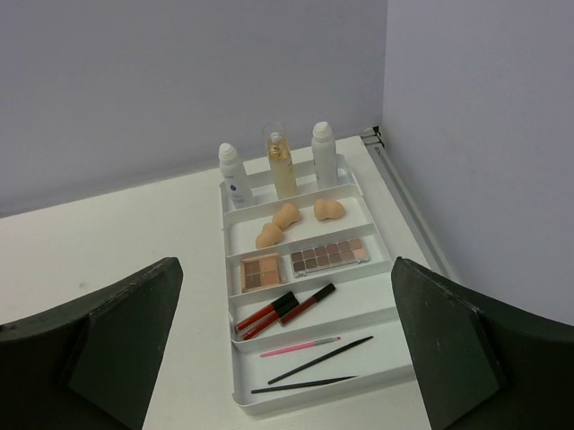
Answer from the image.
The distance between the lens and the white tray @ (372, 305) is fifty-four centimetres.
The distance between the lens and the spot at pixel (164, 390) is fifty centimetres.
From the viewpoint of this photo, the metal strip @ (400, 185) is seventy-three centimetres away.
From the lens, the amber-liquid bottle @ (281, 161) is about sixty-four centimetres away.
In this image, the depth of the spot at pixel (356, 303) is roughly fifty-four centimetres.
